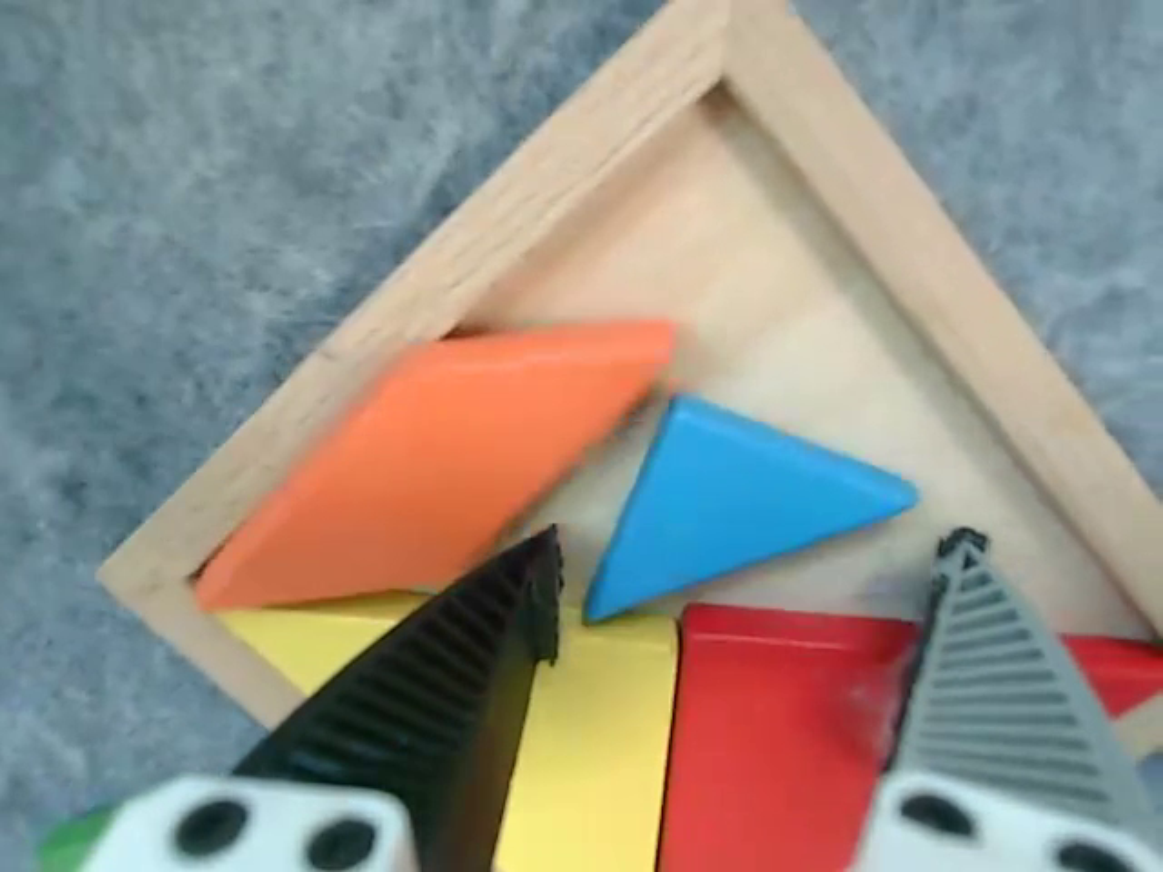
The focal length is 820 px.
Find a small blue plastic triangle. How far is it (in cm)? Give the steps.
Position in the image: (727, 500)
Edge pixels: (696, 397), (754, 563)
Size in the image = √((754 − 696)² + (563 − 397)²) = 176 px
Real size ≈ 2.4 cm
Depth = focal length × real size ÷ size in the image = 820 × 2.4 ÷ 176 = 11.2 cm
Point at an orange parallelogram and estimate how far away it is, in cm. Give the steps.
Position in the image: (438, 456)
Edge pixels: (367, 395), (500, 532)
Size in the image = √((500 − 367)² + (532 − 395)²) = 191 px
Real size ≈ 2.5 cm
Depth = focal length × real size ÷ size in the image = 820 × 2.5 ÷ 191 = 10.7 cm
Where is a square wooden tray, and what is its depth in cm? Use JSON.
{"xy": [529, 202], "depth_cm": 9.7}
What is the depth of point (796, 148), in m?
0.096
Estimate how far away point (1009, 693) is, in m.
0.086
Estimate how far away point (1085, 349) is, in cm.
10.5
